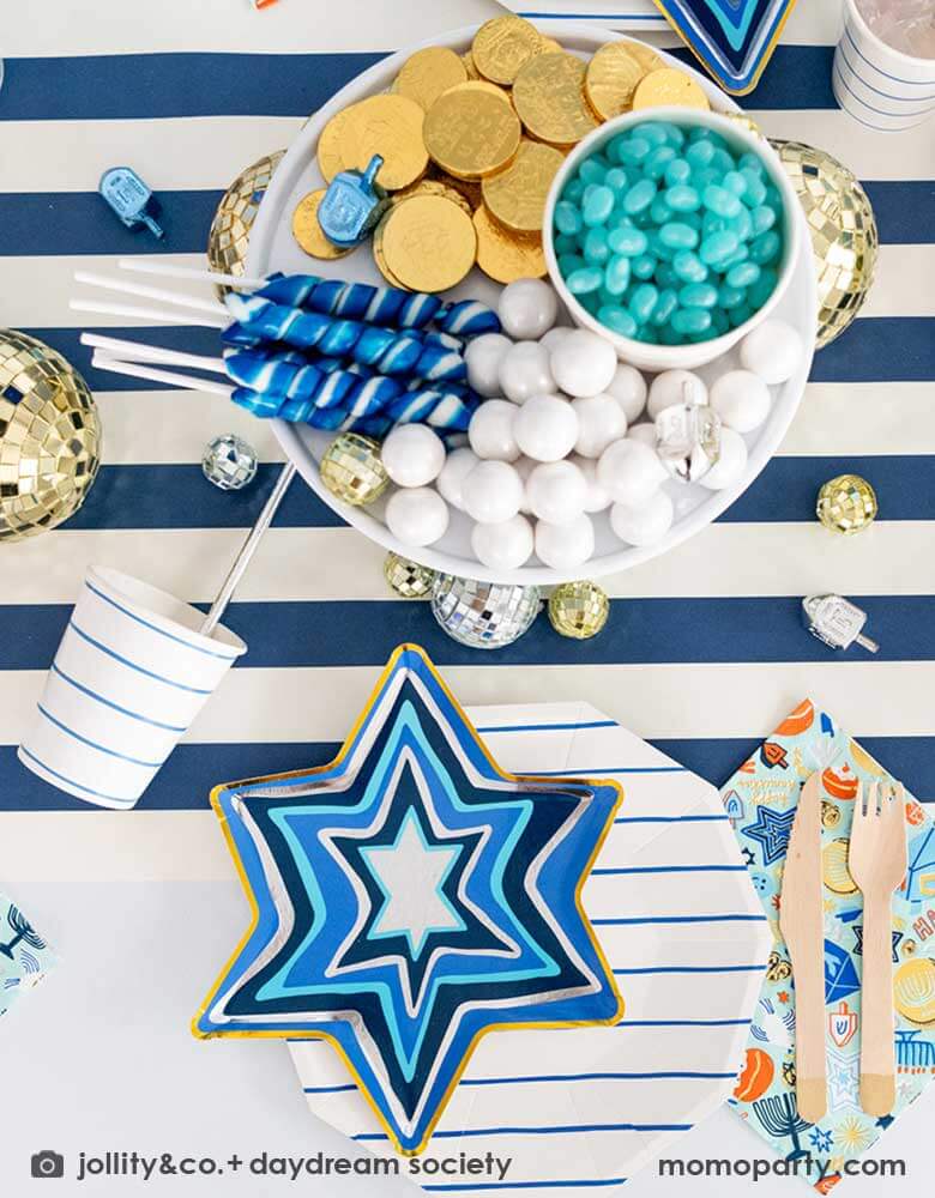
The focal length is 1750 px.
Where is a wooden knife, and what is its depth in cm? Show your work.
Position in the image: (806, 948)
Edge pixels: (806, 782), (810, 1120)
Apparent size = sqrt((810 - 806)^2 + (1120 - 782)^2) = 338 px
Real size: about 16.0 cm
Depth = focal length * real size / apparent size = 1750 * 16.0 / 338 = 82.8 cm
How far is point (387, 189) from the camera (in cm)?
71.0
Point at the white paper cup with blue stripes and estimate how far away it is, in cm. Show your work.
Position in the image: (122, 689)
Edge pixels: (70, 792), (173, 598)
Apparent size = sqrt((173 - 70)^2 + (792 - 598)^2) = 220 px
Real size: about 9.6 cm
Depth = focal length * real size / apparent size = 1750 * 9.6 / 220 = 76.4 cm
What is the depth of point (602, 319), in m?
0.660
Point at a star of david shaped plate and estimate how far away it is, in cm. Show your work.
Position in the image: (414, 901)
Edge pixels: (360, 1091), (468, 721)
Apparent size = sqrt((468 - 360)^2 + (1091 - 721)^2) = 385 px
Real size: about 18.1 cm
Depth = focal length * real size / apparent size = 1750 * 18.1 / 385 = 82.3 cm
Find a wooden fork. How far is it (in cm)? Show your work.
Position in the image: (876, 941)
Edge pixels: (876, 1113), (879, 782)
Apparent size = sqrt((879 - 876)^2 + (1113 - 782)^2) = 331 px
Real size: about 15.7 cm
Depth = focal length * real size / apparent size = 1750 * 15.7 / 331 = 83.0 cm
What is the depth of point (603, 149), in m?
0.674
